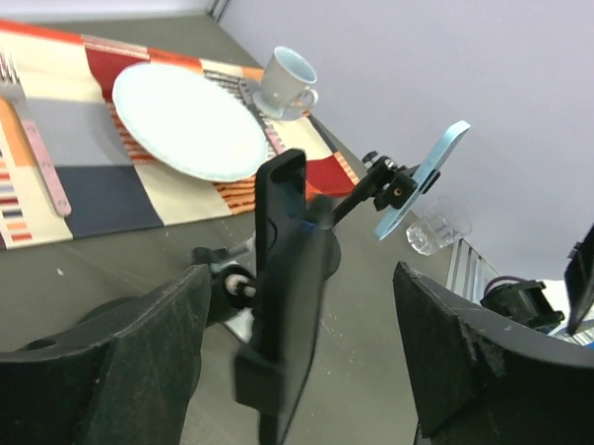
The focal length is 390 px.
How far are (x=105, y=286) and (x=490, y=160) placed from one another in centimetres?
69.6

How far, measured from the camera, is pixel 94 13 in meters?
0.580

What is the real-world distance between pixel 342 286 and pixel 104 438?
478 mm

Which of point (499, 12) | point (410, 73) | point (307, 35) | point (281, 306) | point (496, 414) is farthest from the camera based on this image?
point (307, 35)

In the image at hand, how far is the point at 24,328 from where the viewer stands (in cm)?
29.5

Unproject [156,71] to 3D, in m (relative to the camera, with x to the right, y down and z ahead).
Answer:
(-0.190, -0.203, 0.516)

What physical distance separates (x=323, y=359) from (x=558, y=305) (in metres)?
0.327

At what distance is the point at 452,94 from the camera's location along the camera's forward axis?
0.717 meters

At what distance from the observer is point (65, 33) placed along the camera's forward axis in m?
0.493

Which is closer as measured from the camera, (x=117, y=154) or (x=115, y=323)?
(x=115, y=323)

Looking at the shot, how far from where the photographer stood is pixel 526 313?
0.505 m

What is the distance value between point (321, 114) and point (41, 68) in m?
0.534

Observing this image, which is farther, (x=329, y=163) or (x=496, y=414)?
(x=329, y=163)

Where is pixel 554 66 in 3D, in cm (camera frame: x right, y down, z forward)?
(42.6, -25.9, 63.1)

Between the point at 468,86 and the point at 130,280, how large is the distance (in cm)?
65.4

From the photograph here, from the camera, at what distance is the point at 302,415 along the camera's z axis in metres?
0.389

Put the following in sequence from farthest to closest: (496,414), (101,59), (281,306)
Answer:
(101,59), (281,306), (496,414)

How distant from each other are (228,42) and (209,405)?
67.7 cm

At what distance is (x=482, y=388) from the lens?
0.075 meters

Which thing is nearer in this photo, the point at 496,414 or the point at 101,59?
the point at 496,414

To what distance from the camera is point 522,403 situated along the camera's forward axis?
61 millimetres

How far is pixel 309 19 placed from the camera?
77.0 centimetres

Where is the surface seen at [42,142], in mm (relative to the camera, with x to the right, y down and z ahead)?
(-262, -83, 394)
